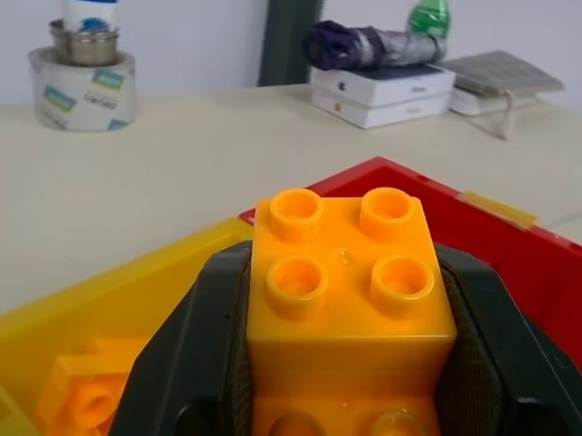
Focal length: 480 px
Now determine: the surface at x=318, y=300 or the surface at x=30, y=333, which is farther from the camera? the surface at x=30, y=333
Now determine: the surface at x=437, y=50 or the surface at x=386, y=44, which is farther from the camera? the surface at x=437, y=50
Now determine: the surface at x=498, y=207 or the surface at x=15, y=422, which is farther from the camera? the surface at x=498, y=207
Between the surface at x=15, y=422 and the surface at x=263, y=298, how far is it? 84 millimetres
